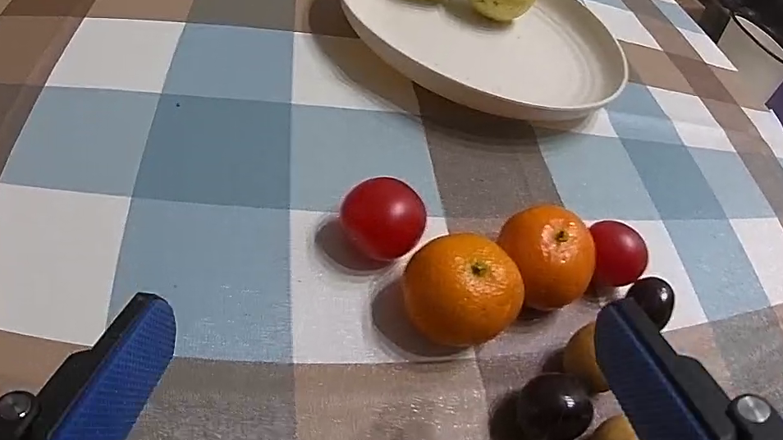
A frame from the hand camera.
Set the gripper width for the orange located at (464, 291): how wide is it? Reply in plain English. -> Looks like 4.1 centimetres.
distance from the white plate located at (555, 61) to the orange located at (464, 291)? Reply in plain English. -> Just about 22.5 centimetres.
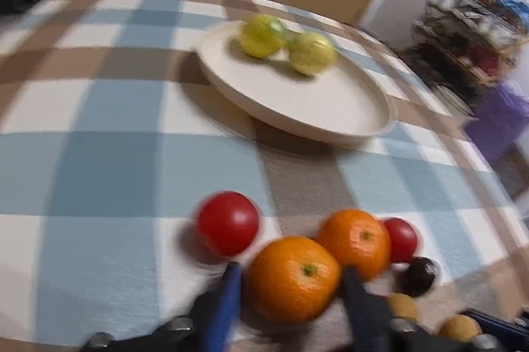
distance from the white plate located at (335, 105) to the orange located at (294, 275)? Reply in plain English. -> Just about 20.5 centimetres.
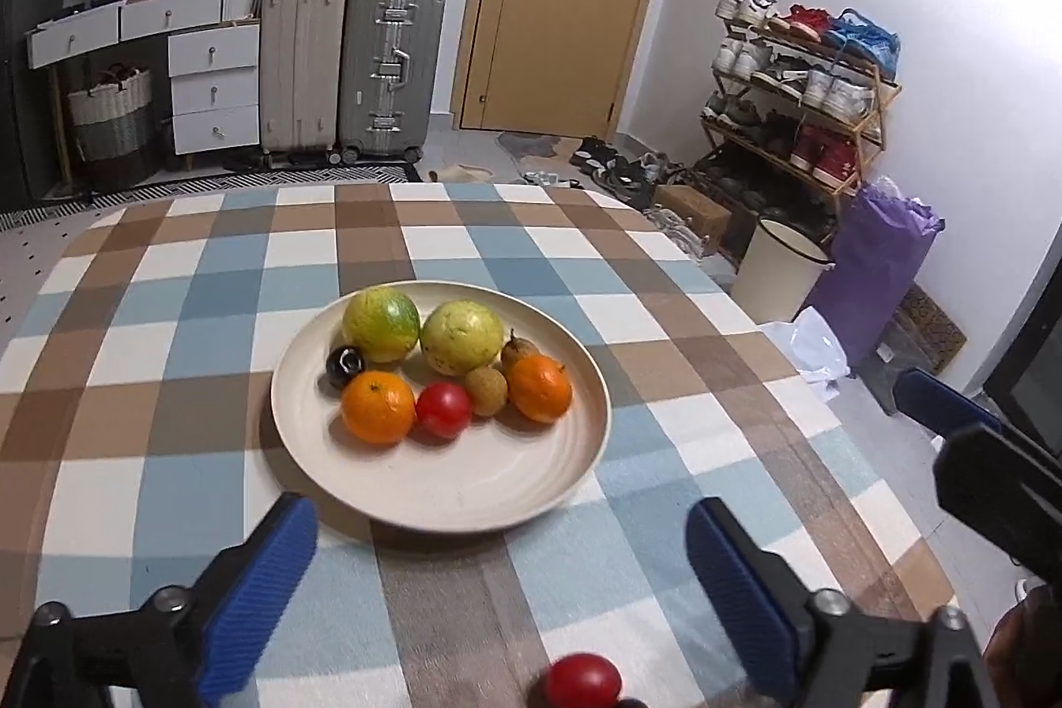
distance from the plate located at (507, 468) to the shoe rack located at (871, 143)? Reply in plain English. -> Just about 169.6 centimetres.
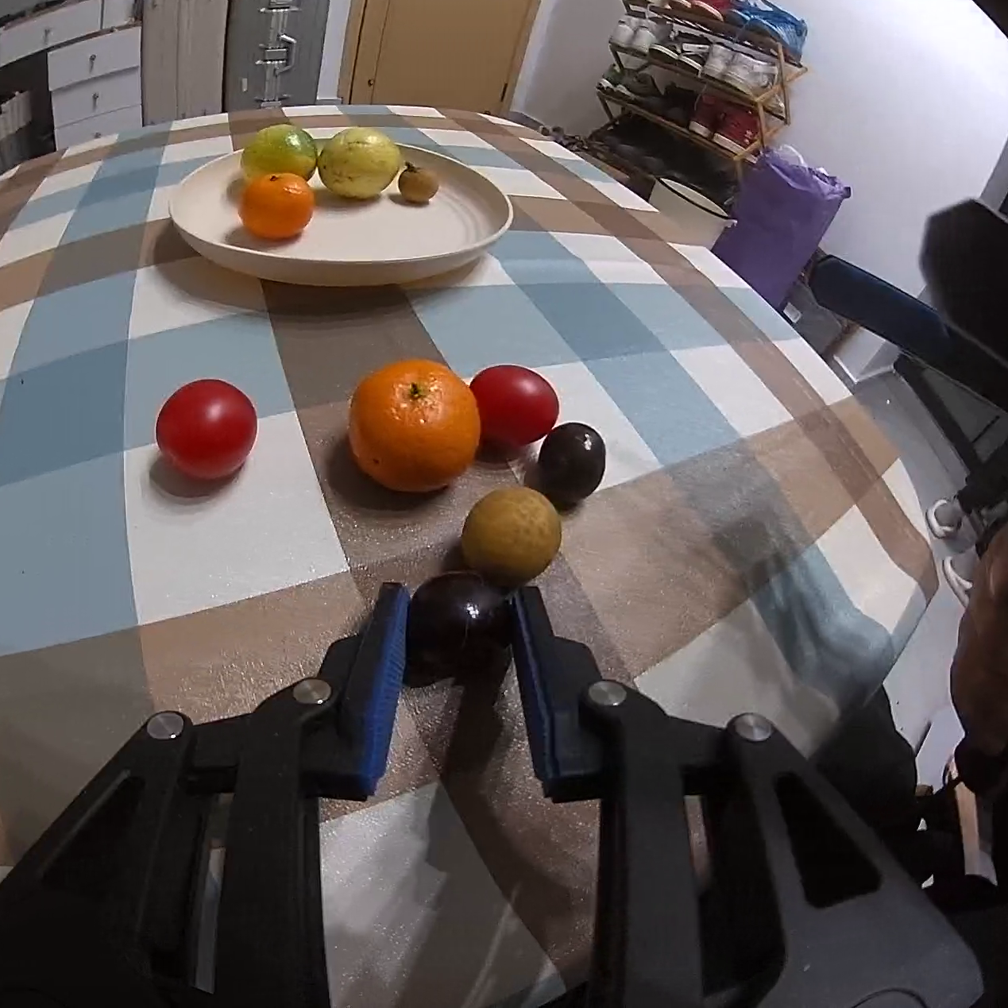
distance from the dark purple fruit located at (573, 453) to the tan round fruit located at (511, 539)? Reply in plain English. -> Just about 4.4 centimetres.
